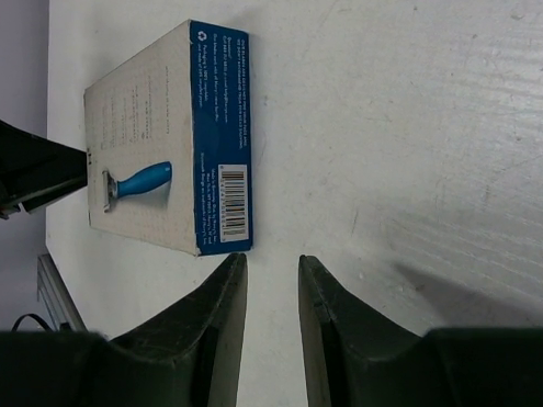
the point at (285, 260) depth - 0.206 metres
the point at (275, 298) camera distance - 0.213 metres
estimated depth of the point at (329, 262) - 0.181 metres
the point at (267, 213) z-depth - 0.215 metres
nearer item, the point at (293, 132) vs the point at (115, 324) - The point at (293, 132)
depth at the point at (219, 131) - 0.212 metres
